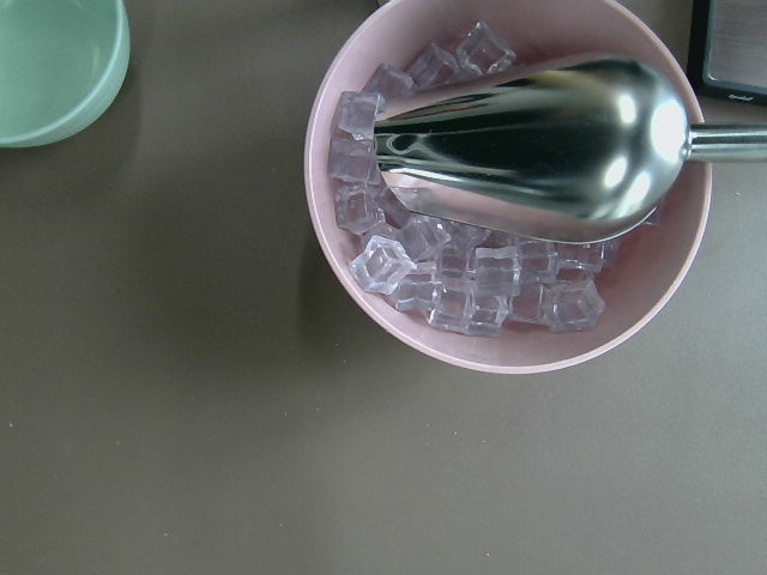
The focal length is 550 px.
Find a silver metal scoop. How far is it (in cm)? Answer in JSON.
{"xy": [566, 152], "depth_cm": 25.2}
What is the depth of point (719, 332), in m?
0.363
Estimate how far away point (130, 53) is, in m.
0.352
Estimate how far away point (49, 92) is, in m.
0.343
